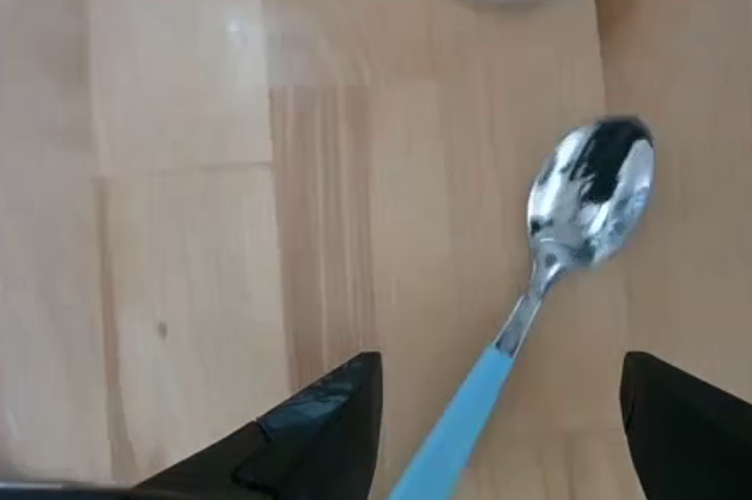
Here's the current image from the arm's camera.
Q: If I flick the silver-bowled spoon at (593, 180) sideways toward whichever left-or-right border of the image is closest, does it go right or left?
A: right
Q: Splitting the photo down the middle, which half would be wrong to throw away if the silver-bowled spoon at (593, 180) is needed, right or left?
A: right
